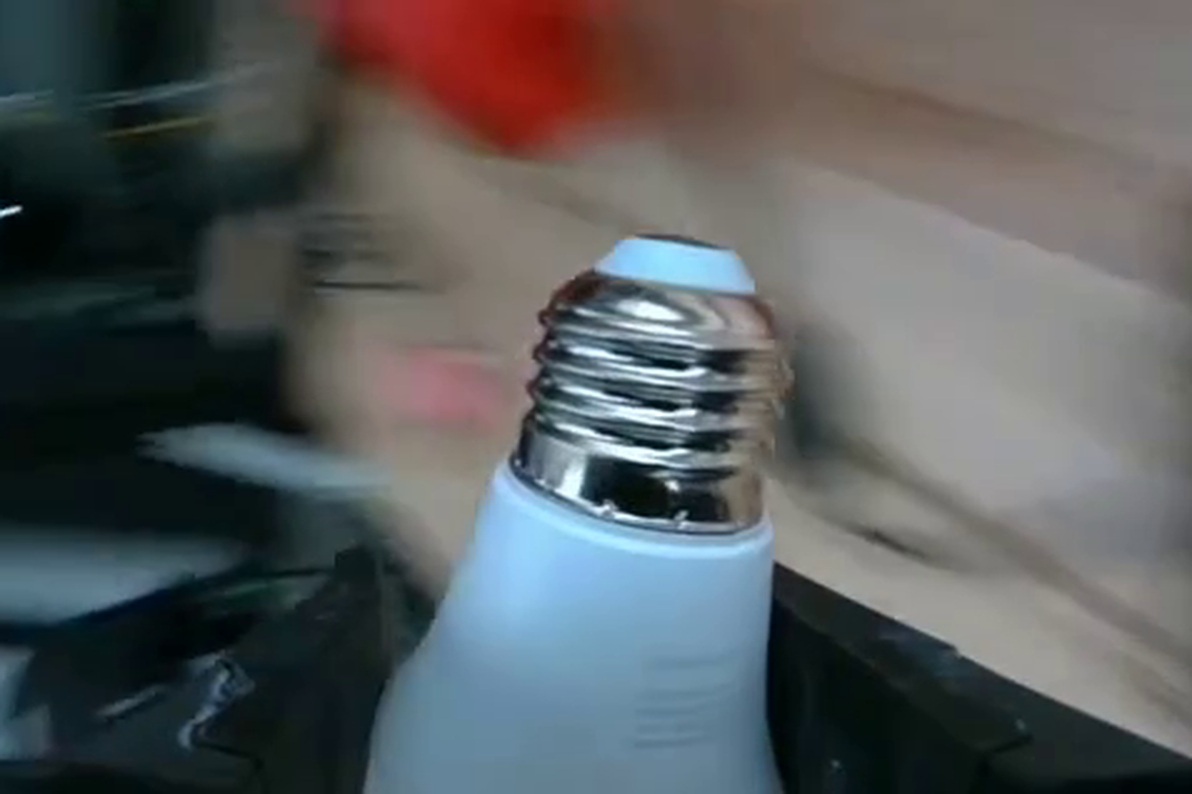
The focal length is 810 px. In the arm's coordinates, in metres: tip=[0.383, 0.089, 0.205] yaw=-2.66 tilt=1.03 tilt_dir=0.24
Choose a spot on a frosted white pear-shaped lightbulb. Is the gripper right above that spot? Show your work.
Frosted white pear-shaped lightbulb: pixel (586, 675)
Where the gripper would land: (1184, 456)
Error right in the image ~ 0.025 m (measured in the arm's xy plane; from this camera angle, the point appears left of the landing spot)
Error up in the image ~ 0.000 m
Image right, in the arm's axes = (cos(yaw), sin(yaw)) = (cos(-2.66), sin(-2.66)) = (-0.886, -0.463)
Image up, in the arm's axes = (-sin(yaw), cos(yaw)) = (0.463, -0.886)
Move = error right * image right + error up * image up = 0.025 * (-0.886, -0.463) + 0.000 * (0.463, -0.886) = (-0.022, -0.012) m
New position = tip + move = (0.383, 0.089) + (-0.022, -0.012) = (0.361, 0.077) m
Length of the move = sqrt((-0.022)**2 + (-0.012)**2) = 0.025 m
Lined up (within 0.02 m)? 0.025 >= 0.02, so no
